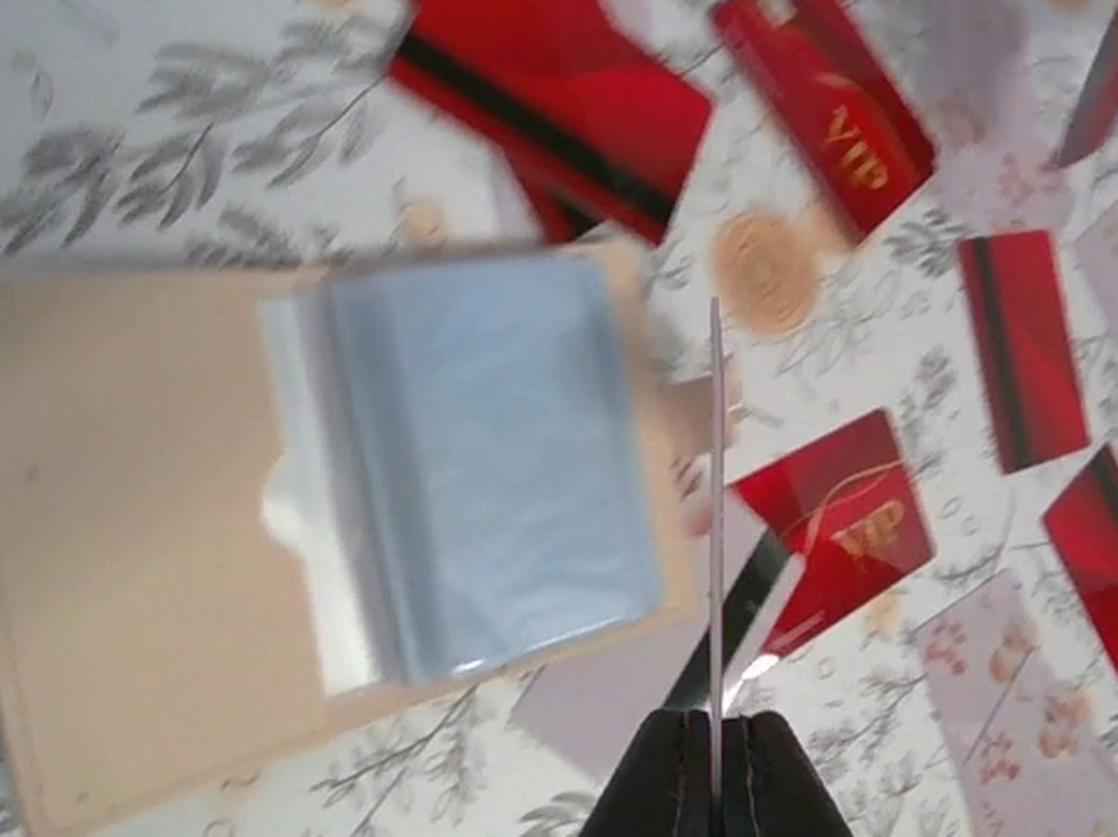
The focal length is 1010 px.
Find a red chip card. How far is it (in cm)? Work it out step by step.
Location: (829, 497)
Endpoints: (786, 458), (863, 603)
Size in the image = sqrt((863 - 786)^2 + (603 - 458)^2) = 164 px
Real size: about 5.4 cm
Distance = focal length * real size / size in the image = 1010 * 5.4 / 164 = 33.3 cm
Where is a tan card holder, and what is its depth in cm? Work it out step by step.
Location: (105, 376)
Endpoints: (67, 279), (252, 767)
Size in the image = sqrt((252 - 67)^2 + (767 - 279)^2) = 522 px
Real size: about 10.4 cm
Distance = focal length * real size / size in the image = 1010 * 10.4 / 522 = 20.1 cm
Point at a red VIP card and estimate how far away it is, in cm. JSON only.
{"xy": [1102, 539], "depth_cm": 38.6}
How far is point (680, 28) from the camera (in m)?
0.299
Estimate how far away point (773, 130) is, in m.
0.315
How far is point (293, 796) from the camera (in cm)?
22.0
